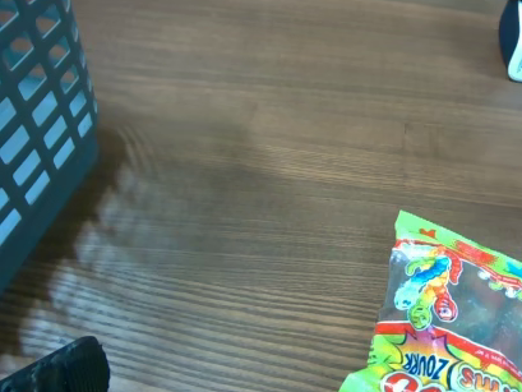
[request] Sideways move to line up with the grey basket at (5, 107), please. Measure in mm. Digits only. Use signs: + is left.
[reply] 193
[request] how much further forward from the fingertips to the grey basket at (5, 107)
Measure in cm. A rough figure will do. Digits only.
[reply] 18
